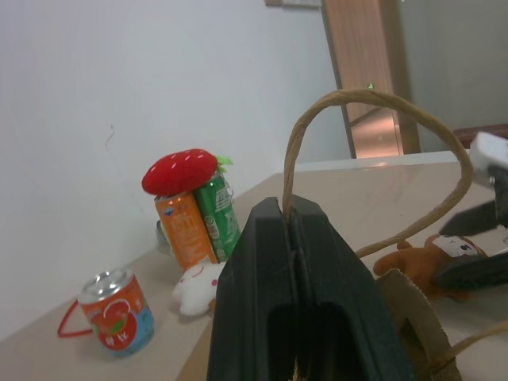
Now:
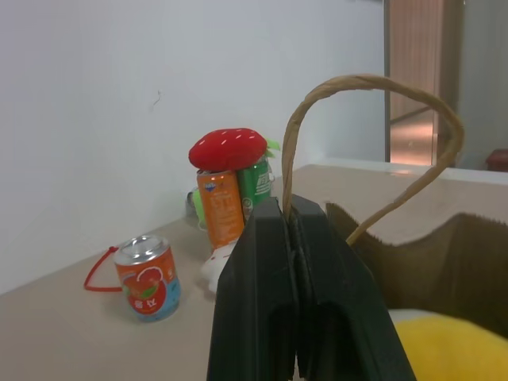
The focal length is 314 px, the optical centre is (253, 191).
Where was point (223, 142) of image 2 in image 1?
[173, 166]
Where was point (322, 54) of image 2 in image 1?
[269, 67]
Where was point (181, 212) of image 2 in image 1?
[152, 242]
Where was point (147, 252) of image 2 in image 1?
[110, 286]
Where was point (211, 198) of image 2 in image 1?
[172, 222]
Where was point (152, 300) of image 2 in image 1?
[123, 334]
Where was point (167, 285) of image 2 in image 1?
[137, 316]
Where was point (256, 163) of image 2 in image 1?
[211, 180]
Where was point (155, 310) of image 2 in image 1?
[128, 344]
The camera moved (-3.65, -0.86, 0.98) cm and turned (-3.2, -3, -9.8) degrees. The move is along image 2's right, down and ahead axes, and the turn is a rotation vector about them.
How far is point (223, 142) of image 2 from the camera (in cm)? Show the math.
Same point in image 1: (173, 166)
Lens distortion: small
Without the rotation = (173, 166) rotated by (3.2, 3, 9.8) degrees = (197, 137)
Disparity in x = 197 − 223 = -26 px
Pixels from centre = 197 − 253 = -56 px
Depth = (focal length × move right − pixels from centre × move ahead) / disparity = (314 × (-3.65) − (-56) × 0.98) / (-26) = (-1146.1 − (-54.88)) / (-26) = -1091.22 / (-26) = 42.0 cm
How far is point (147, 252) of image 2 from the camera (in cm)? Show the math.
Same point in image 1: (110, 286)
Lens distortion: small
Without the rotation = (110, 286) rotated by (3.2, 3, 9.8) degrees = (119, 242)
Disparity in x = 119 − 147 = -28 px
Pixels from centre = 119 − 253 = -134 px
Depth = (focal length × move right − pixels from centre × move ahead) / disparity = (314 × (-3.65) − (-134) × 0.98) / (-28) = (-1146.1 − (-131.32)) / (-28) = -1014.78 / (-28) = 36.2 cm
